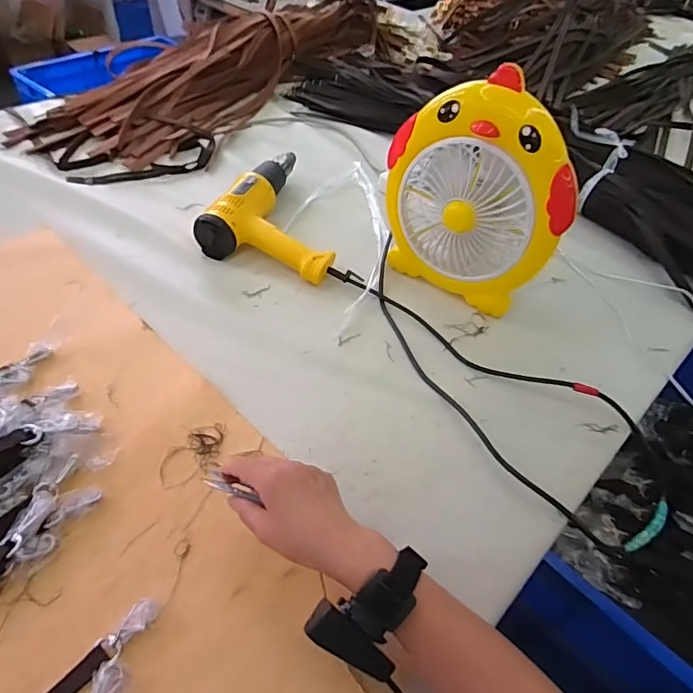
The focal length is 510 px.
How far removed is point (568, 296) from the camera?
0.757 meters

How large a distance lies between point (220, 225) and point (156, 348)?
204 millimetres

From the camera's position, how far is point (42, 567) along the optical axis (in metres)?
0.444

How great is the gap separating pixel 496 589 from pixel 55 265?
26.65 inches

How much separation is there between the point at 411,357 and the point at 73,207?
64.3 centimetres

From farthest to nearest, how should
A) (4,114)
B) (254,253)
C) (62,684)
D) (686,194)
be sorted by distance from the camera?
(4,114)
(686,194)
(254,253)
(62,684)

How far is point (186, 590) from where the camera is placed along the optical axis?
0.444 metres

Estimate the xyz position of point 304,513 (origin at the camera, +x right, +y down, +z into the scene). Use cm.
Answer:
(-3.3, 13.2, 39.5)

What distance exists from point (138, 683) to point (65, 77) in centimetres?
194.6

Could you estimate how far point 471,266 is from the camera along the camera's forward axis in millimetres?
693

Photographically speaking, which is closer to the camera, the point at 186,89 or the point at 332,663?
the point at 332,663

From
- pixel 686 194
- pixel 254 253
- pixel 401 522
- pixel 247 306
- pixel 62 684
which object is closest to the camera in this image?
pixel 62 684

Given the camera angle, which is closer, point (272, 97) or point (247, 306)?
point (247, 306)

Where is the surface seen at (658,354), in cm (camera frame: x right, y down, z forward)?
(40.3, 1.1, 66.1)

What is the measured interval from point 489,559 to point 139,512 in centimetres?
34.0

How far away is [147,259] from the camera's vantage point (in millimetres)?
747

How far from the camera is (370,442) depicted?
0.570m

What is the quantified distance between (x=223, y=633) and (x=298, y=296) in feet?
1.424

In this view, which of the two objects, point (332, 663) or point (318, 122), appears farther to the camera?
point (318, 122)

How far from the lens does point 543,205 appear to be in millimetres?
589

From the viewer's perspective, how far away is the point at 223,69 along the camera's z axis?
3.572 feet

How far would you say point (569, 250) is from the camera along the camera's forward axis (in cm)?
85.6

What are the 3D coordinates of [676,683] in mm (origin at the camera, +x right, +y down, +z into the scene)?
(420, 429, 638)
